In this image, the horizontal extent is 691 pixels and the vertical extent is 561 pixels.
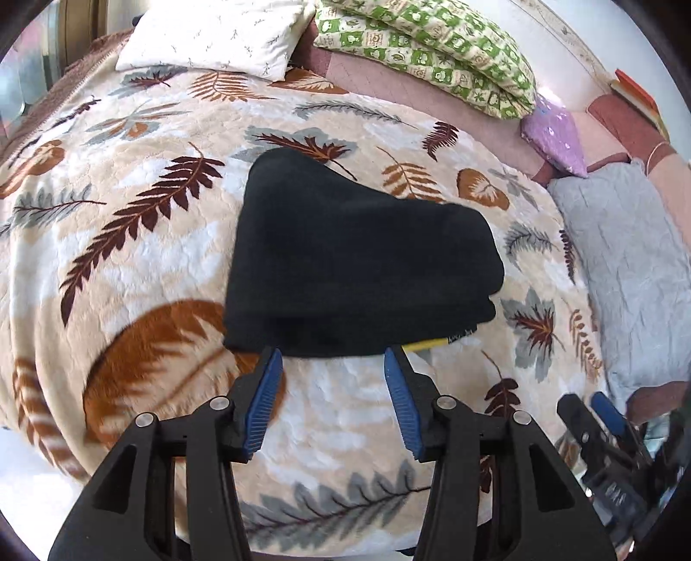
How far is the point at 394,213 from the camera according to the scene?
19.7cm

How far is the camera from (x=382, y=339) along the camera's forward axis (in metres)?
0.177

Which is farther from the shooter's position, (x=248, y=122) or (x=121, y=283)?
(x=248, y=122)

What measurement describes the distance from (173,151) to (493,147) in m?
0.678

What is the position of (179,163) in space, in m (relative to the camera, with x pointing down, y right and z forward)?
(-0.125, -0.161, 0.225)

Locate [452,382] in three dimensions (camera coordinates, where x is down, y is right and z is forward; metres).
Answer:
(0.086, 0.103, 0.201)

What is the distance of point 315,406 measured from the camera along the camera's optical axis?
16.3 centimetres

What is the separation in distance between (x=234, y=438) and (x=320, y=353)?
0.111 m

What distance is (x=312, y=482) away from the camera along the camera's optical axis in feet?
0.454

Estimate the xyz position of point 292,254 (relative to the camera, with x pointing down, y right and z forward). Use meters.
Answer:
(-0.018, -0.025, 0.167)

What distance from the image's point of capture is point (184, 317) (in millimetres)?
161

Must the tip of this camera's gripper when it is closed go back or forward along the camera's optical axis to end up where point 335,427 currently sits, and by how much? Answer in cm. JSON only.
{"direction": "forward", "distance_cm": 2.9}

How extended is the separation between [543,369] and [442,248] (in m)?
0.222

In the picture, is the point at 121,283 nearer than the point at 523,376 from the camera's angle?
Yes

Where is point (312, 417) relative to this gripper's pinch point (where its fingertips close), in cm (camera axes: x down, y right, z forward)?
(5.3, -1.3, 2.8)

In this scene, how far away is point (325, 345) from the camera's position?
169 mm

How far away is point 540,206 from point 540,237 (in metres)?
0.163

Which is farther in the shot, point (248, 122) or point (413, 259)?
point (248, 122)

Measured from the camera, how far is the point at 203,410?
0.223 feet

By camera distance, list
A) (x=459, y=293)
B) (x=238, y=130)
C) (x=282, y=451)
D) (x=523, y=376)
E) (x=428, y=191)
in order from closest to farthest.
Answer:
(x=282, y=451)
(x=459, y=293)
(x=523, y=376)
(x=238, y=130)
(x=428, y=191)

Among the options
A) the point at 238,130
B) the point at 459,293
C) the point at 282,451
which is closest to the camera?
the point at 282,451

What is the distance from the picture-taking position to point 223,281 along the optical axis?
0.610ft

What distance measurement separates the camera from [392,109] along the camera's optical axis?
0.465m

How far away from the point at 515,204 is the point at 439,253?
382 mm

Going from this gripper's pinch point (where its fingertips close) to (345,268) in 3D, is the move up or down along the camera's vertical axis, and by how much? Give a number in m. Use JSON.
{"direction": "up", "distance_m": 0.044}

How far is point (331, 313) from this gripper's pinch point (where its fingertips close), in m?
0.037

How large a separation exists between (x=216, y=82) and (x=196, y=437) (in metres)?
0.521
